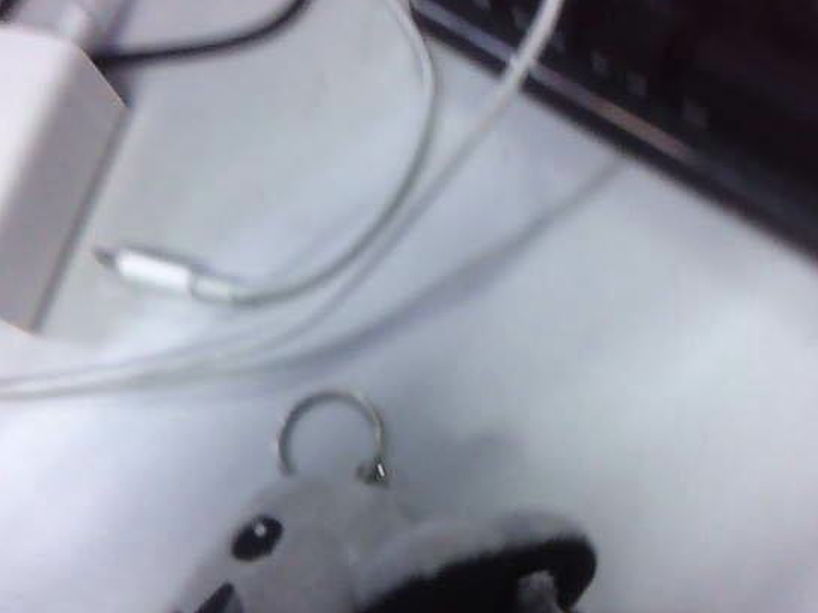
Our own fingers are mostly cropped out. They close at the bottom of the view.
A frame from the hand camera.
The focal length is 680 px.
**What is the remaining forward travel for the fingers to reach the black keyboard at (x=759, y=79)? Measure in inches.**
3.7 in or so.

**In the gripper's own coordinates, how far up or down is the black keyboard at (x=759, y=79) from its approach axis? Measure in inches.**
The gripper's vertical error to the black keyboard at (x=759, y=79), expressed in its own frame, is 1.9 in up.

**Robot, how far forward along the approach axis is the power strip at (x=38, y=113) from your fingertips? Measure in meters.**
About 0.095 m.

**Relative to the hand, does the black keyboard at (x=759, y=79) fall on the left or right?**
Looks like right.

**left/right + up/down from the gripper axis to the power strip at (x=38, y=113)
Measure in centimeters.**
To line the gripper up with the power strip at (x=38, y=113) in its own frame, it should move 8.5 cm to the left and 4.0 cm up.

